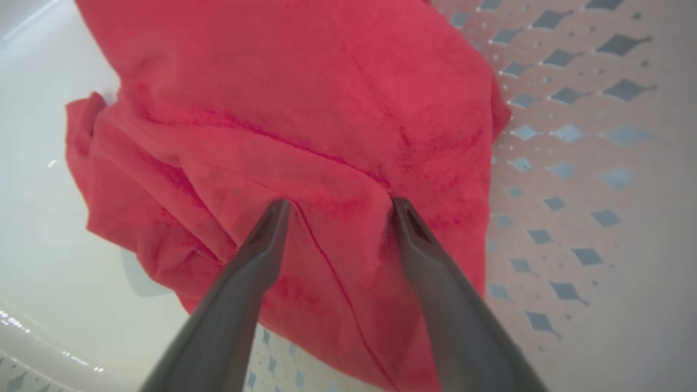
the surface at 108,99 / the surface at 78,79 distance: 1.5 cm
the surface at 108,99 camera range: 12.6 cm
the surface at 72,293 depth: 13.8 cm
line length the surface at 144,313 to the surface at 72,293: 4.1 cm
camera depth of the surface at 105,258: 14.0 cm
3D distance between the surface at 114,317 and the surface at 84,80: 12.6 cm
